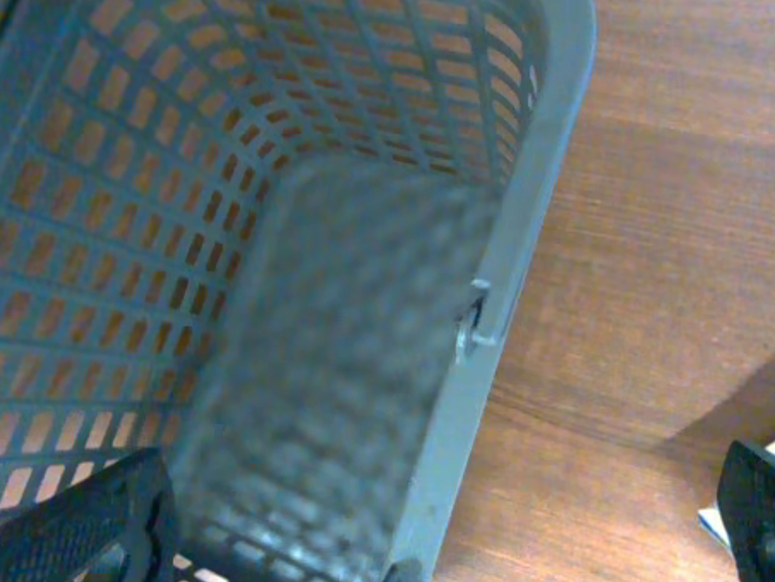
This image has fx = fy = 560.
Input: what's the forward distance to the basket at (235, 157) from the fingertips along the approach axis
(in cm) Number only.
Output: 39
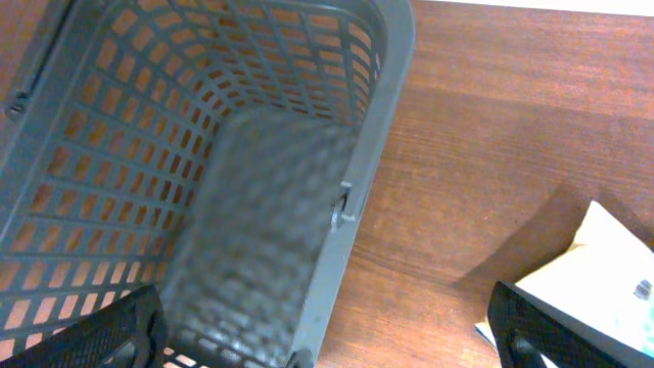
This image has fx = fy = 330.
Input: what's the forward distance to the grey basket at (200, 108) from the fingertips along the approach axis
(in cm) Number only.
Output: 39
